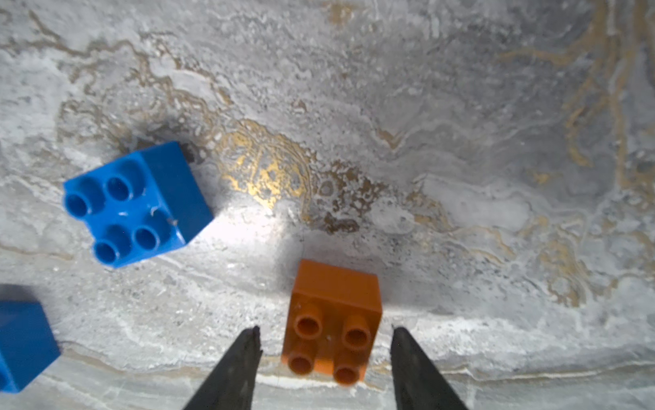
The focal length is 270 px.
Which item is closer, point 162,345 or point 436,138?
point 436,138

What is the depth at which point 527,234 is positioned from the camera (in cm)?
10.1

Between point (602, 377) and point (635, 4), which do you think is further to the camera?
point (602, 377)

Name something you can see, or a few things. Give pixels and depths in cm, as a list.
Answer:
- orange square [334, 322]: 9.6 cm

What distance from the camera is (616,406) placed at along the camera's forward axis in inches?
4.88

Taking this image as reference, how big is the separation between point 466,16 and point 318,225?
0.262 ft

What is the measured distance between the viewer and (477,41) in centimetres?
8.1

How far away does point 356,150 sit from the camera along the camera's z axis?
95 mm

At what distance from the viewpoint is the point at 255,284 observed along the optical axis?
0.382 feet

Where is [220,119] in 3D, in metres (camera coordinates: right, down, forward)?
(-0.038, -0.028, 0.095)

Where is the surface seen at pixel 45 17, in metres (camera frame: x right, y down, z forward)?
(-0.095, -0.059, 0.087)

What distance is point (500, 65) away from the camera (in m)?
0.08

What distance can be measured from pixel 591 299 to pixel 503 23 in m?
0.10

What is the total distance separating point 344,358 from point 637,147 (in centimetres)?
11.7

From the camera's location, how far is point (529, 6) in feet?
0.25

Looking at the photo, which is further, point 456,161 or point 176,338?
point 176,338

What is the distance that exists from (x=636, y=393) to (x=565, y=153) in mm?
109

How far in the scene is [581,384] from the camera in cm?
12.2
